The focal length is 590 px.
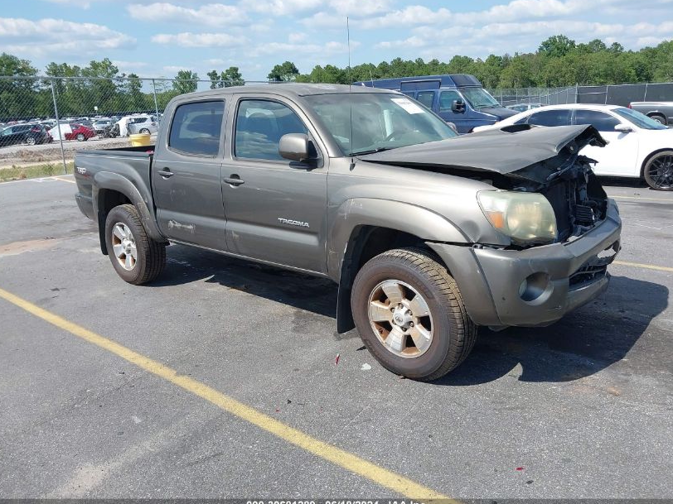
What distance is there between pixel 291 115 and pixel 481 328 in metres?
2.22

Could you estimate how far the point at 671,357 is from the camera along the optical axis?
3.93 m

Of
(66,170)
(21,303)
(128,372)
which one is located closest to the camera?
(128,372)

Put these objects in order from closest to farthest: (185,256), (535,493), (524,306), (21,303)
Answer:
(535,493)
(524,306)
(21,303)
(185,256)

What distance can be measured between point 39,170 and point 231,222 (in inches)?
624

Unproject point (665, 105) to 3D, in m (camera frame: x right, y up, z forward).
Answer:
(11.72, 5.23, 20.92)

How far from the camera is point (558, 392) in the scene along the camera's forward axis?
11.7 feet

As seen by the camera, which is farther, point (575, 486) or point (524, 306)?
point (524, 306)

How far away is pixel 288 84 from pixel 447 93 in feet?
38.7

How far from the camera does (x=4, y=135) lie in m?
25.3

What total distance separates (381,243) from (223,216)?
59.5 inches

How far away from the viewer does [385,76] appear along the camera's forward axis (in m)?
64.0

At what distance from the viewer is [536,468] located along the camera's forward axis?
9.41ft

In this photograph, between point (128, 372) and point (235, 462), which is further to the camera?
point (128, 372)

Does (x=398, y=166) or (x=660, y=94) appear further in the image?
(x=660, y=94)

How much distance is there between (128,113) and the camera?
2237 centimetres

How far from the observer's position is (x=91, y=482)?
2.96 meters

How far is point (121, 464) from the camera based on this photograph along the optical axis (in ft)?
10.1

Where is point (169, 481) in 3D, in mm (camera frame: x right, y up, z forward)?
(-829, -1140, 2934)

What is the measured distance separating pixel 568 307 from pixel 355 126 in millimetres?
2046

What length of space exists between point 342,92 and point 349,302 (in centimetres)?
182

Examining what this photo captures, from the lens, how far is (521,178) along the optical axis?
346 cm

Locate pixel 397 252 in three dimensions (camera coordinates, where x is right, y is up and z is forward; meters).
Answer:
(0.39, 0.00, 3.72)
